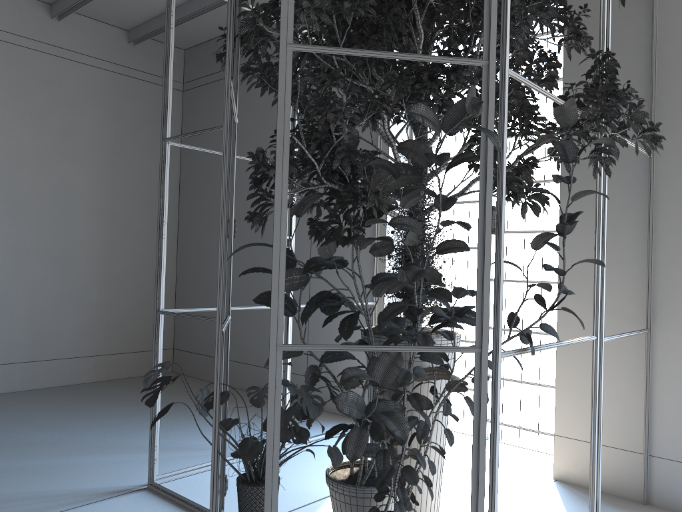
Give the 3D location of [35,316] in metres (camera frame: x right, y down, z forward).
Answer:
(-3.40, 0.67, 6.58)

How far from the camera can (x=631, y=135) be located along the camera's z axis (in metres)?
3.95

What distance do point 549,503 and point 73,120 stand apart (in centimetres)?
627

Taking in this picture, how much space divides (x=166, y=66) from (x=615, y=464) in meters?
3.97

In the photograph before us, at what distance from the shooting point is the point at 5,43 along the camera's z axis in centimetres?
632

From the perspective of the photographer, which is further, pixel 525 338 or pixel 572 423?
pixel 572 423

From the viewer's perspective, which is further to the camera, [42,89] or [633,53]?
[42,89]

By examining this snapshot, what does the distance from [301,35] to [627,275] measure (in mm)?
2635

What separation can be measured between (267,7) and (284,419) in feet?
6.78

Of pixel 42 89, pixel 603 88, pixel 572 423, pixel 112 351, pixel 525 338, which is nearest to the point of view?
pixel 525 338

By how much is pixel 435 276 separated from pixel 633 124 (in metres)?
1.52

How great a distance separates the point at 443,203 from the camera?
7.50 ft

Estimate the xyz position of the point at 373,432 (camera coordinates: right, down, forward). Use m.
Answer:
(0.13, 0.72, 2.42)

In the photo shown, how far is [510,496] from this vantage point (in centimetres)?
386

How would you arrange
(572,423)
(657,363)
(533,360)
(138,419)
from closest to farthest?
(657,363), (572,423), (533,360), (138,419)

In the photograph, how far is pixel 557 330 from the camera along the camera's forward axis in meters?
4.24

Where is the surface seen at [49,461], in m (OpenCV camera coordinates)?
(-2.10, 1.48, 4.25)

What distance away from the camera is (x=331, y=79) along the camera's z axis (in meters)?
2.76

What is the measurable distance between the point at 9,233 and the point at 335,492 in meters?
5.08

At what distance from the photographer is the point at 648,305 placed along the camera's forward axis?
381 centimetres

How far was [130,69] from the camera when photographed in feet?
24.3

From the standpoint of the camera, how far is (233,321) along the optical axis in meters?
7.05

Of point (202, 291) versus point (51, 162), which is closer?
point (51, 162)
